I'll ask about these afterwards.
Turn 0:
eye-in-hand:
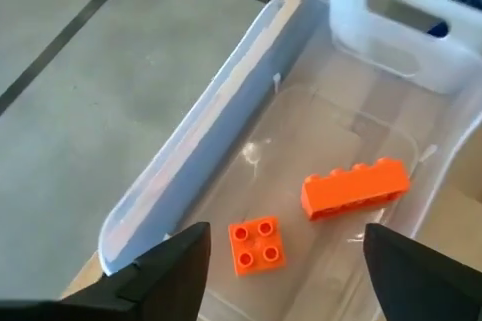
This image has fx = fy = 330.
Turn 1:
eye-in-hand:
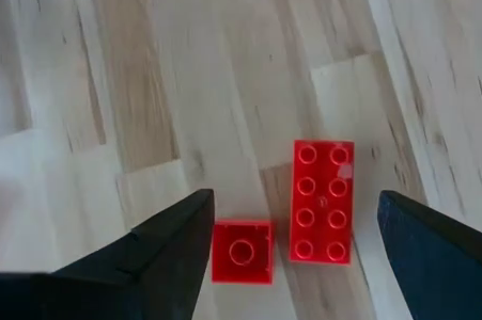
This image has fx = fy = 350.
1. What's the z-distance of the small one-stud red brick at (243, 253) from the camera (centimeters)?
Somewhere near 18.1 centimeters.
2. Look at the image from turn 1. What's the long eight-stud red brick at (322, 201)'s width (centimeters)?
Around 3.1 centimeters, I'd say.
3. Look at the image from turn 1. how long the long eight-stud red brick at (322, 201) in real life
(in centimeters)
Roughly 6.3 centimeters.
